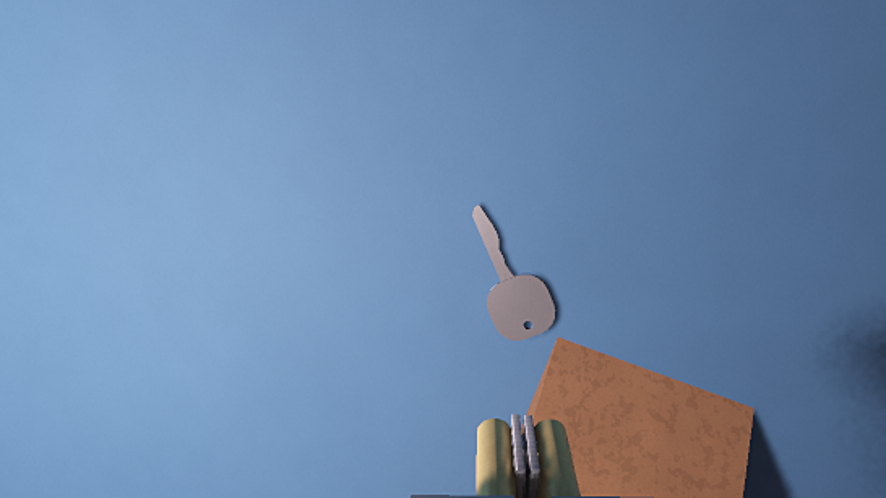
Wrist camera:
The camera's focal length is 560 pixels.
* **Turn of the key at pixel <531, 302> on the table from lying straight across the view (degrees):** 65 degrees
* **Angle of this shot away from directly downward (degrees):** 15 degrees
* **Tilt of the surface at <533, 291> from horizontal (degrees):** 0 degrees
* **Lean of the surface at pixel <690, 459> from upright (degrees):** 49 degrees
